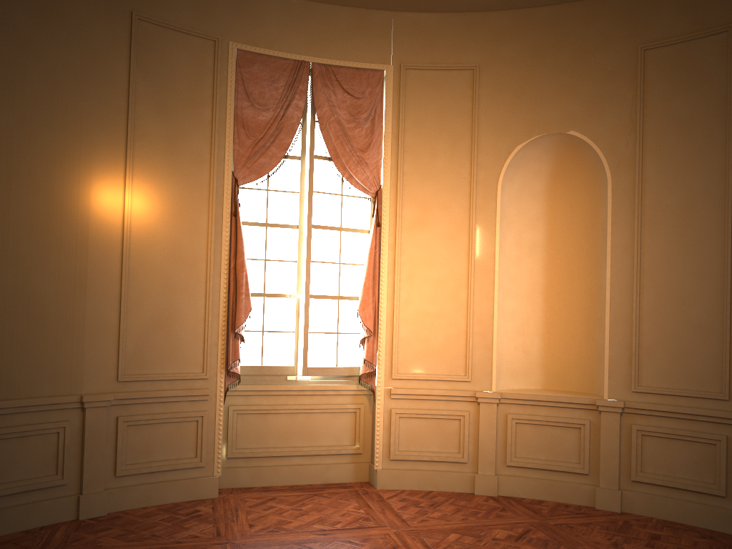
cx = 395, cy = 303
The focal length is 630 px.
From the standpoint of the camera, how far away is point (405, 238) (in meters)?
5.65

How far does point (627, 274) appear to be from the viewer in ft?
16.9

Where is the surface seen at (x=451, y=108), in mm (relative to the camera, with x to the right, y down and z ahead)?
(502, -1747, 5665)

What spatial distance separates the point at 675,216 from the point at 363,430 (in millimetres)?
3224

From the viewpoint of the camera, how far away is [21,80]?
4.27m

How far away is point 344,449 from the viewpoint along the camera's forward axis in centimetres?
577

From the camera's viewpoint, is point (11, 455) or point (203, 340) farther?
point (203, 340)

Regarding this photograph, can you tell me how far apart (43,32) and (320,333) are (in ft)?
10.00

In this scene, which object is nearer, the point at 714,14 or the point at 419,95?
the point at 714,14

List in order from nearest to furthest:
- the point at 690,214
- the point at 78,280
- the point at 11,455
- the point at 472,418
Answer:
the point at 11,455, the point at 78,280, the point at 690,214, the point at 472,418

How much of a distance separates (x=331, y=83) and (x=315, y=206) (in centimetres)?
109

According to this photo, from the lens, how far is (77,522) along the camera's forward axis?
4.46 metres

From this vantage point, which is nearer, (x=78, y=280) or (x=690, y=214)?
(x=78, y=280)

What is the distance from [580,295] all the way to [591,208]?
78 centimetres

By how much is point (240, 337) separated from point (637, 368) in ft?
10.6

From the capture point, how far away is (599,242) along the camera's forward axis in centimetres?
554

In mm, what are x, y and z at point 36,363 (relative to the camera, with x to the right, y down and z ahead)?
(-2468, 410, 4356)

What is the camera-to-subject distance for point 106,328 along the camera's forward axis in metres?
4.71

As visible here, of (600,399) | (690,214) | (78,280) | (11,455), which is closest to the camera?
(11,455)

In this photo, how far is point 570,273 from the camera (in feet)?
19.0

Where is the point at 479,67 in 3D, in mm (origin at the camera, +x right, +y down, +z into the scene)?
(748, -2103, 5645)

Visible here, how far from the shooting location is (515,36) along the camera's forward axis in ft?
18.3

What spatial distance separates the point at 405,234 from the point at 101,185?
97.3 inches
